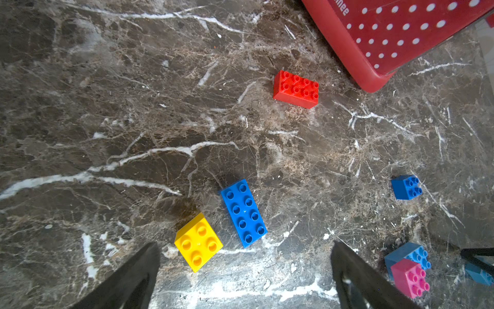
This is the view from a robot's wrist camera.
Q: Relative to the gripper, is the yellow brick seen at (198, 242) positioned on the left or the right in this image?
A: left
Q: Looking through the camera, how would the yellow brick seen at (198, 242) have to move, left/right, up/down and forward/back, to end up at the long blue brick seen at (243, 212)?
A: right by 4.0 cm, up by 1.4 cm, forward by 3.6 cm
